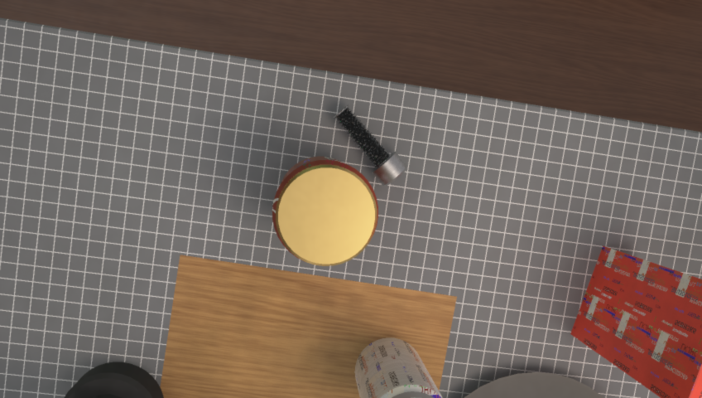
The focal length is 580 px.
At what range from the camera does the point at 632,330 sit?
0.52 m

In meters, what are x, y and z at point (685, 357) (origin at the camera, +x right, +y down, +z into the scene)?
(0.259, 0.123, 0.451)

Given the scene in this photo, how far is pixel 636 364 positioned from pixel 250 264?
0.36 metres

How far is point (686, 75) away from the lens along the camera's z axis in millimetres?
1453

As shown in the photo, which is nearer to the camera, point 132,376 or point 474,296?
point 132,376

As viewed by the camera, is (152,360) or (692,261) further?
(692,261)

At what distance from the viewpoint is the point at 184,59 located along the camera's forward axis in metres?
0.56

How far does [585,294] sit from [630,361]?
0.11 m

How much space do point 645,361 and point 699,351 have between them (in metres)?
0.06

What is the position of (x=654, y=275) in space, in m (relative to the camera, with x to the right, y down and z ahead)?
(0.269, 0.068, 0.516)

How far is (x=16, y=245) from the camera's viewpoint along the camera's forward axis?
0.56 metres

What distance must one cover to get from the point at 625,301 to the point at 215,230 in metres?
0.40

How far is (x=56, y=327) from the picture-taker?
570 millimetres

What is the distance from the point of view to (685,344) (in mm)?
454

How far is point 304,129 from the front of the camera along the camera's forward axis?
57.3 cm

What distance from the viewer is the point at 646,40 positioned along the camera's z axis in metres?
1.44

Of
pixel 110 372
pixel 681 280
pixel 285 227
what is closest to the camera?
pixel 285 227
